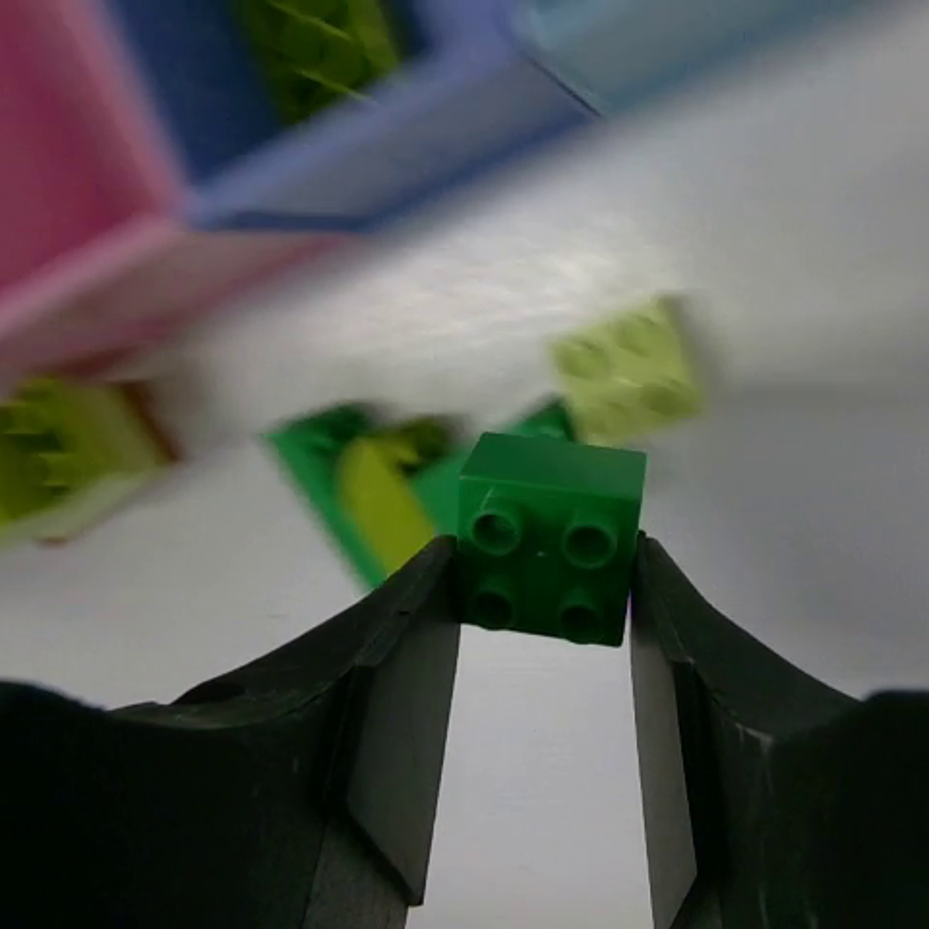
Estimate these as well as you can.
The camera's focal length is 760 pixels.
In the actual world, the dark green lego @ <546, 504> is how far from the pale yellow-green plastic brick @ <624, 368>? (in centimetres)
about 7.1 cm
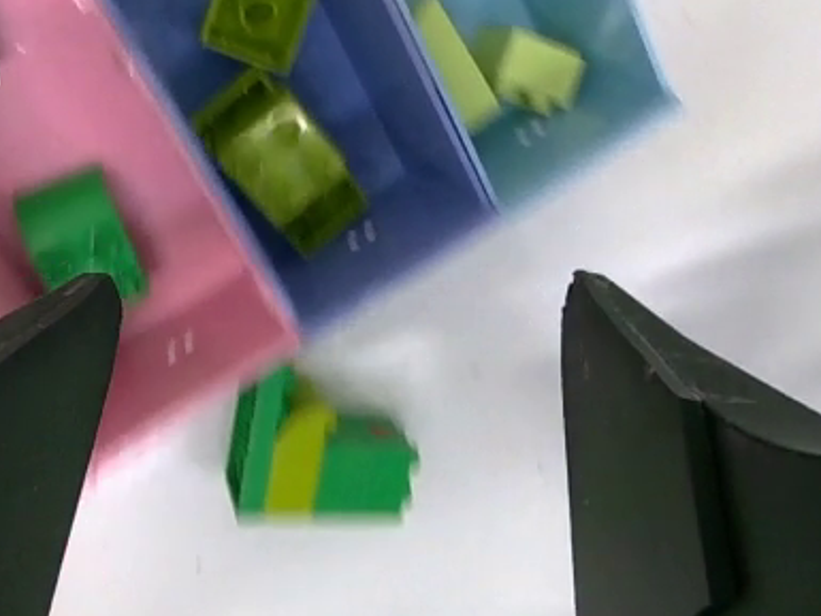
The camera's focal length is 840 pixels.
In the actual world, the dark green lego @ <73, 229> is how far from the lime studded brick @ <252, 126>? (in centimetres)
about 7.2 cm
